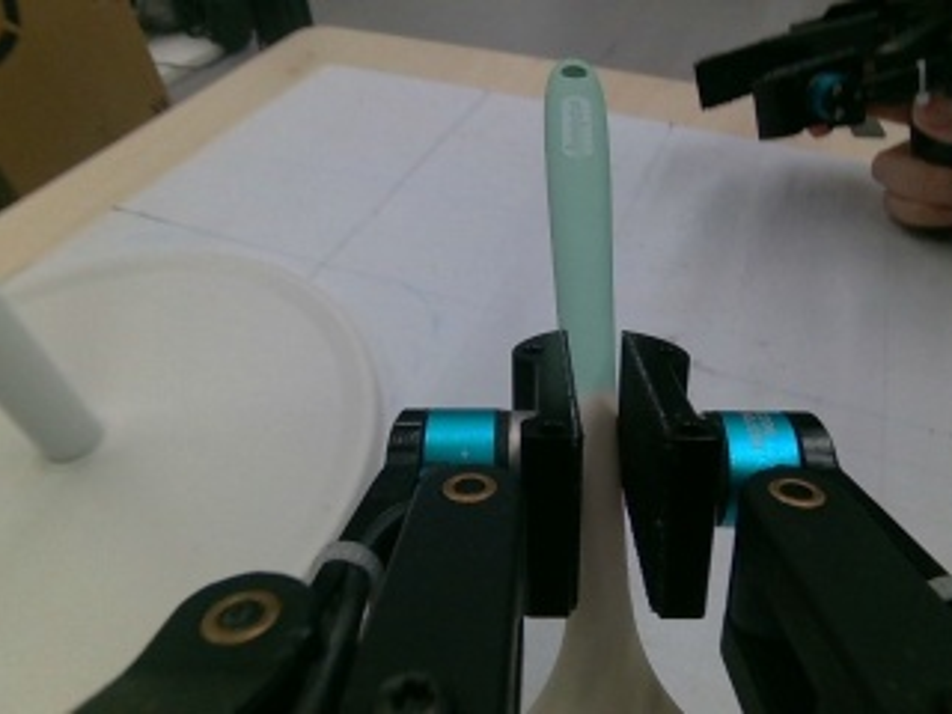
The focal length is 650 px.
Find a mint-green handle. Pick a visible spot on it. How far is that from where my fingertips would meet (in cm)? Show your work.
Where the fingertips would meet: at (587, 400), depth ≈ 11.4 cm
Mint-green handle: at (578, 156), depth ≈ 12.6 cm
Ahead = object depth - fingertip depth = 12.6 - 11.4 = 1.2 cm
Right of the fingertips ≈ -0.1 cm
Down from the fingertips ≈ -4.7 cm
Straight-line distance = √(ahead² + right² + down²) = √(1.2² + (-0.1)² + (-4.7)²) = 4.9 cm
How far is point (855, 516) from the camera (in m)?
0.065
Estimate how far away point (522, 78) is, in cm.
46.9
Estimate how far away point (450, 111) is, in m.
0.412
